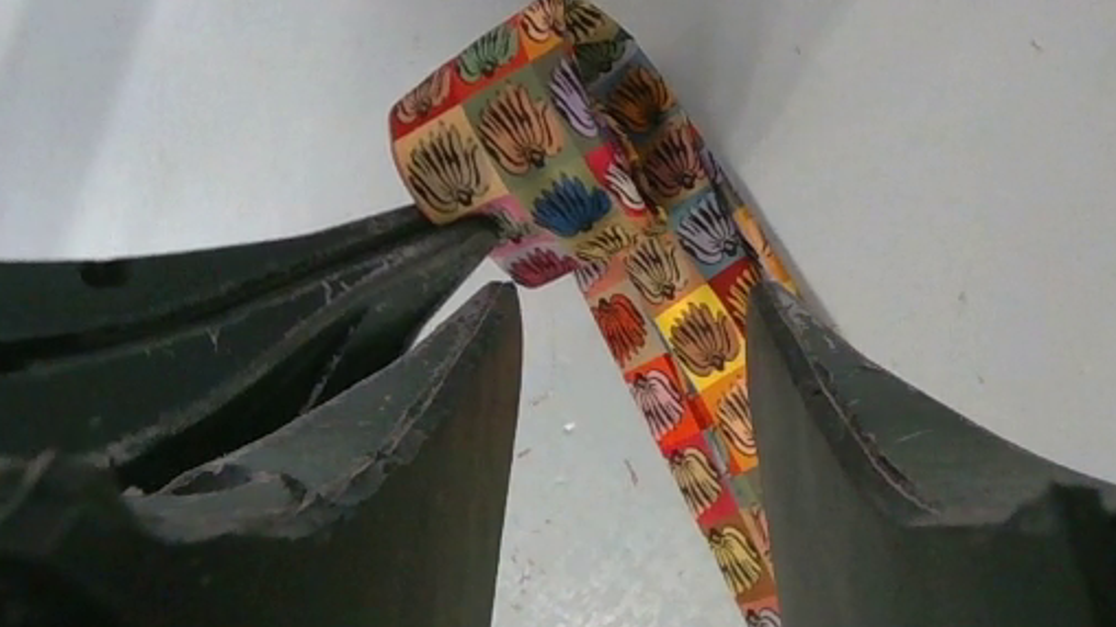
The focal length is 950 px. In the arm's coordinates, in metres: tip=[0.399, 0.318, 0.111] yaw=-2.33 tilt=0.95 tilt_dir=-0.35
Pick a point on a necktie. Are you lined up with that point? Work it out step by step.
Necktie: pixel (544, 132)
Spot straight below the gripper: (830, 242)
Error right in the picture: about -0.044 m
Error up in the picture: about 0.027 m
Picture right, in the arm's axes = (cos(yaw), sin(yaw)) = (cos(-2.33), sin(-2.33)) = (-0.688, -0.725)
Picture up, in the arm's axes = (-sin(yaw), cos(yaw)) = (0.725, -0.688)
Move = error right * picture right + error up * picture up = -0.044 * (-0.688, -0.725) + 0.027 * (0.725, -0.688) = (0.050, 0.013) m
New position = tip + move = (0.399, 0.318) + (0.050, 0.013) = (0.449, 0.331) m
Length of the move = sqrt(0.050^2 + 0.013^2) = 0.052 m
Lined up (within 0.02 m)? 0.052 >= 0.02, so no
